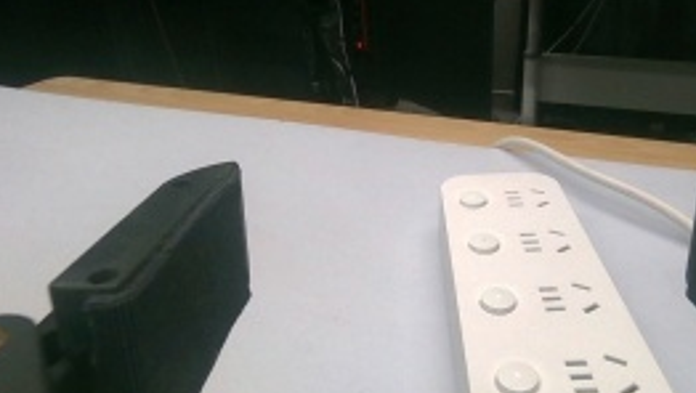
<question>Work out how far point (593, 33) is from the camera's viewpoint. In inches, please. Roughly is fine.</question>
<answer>~76in</answer>
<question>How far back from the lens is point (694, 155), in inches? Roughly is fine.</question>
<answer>~18in</answer>
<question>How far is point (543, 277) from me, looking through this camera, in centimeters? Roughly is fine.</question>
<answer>~25cm</answer>
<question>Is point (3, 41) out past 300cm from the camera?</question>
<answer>nope</answer>
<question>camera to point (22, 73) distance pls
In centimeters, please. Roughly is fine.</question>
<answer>~131cm</answer>
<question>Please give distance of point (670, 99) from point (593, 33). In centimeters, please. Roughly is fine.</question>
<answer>~47cm</answer>
